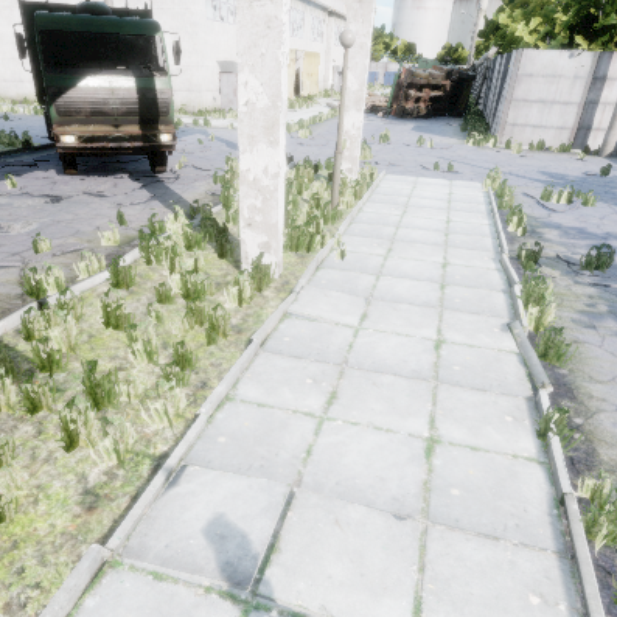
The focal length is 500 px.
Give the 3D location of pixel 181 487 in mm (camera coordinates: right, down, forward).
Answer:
(-999, 1406, 3718)

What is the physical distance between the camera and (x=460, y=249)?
380 inches

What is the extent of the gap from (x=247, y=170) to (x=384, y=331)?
3052 mm

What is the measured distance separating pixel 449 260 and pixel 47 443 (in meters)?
7.13

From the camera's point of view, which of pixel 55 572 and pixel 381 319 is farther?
pixel 381 319

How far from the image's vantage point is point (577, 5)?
2251cm

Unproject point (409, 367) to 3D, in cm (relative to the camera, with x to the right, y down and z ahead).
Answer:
(113, 69, 559)

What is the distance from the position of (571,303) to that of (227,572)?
6.51 m

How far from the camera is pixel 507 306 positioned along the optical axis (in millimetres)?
7295

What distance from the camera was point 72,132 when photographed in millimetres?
12188

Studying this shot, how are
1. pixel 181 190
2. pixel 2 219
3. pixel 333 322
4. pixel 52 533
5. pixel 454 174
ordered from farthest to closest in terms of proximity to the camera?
pixel 454 174
pixel 181 190
pixel 2 219
pixel 333 322
pixel 52 533

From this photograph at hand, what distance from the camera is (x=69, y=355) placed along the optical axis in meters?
5.05

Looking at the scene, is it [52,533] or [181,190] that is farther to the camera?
[181,190]

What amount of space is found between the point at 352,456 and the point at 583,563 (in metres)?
1.80

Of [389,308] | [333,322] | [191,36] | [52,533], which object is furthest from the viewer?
[191,36]

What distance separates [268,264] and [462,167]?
13.0 meters

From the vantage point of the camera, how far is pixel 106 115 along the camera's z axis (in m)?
12.4

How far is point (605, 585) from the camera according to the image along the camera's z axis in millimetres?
3173

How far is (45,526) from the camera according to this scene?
3.31m

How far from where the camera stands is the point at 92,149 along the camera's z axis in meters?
12.7

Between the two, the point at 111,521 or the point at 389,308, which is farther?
the point at 389,308

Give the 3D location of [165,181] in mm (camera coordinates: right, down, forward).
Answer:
(-3908, -3382, 13842)

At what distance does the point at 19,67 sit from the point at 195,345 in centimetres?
3578
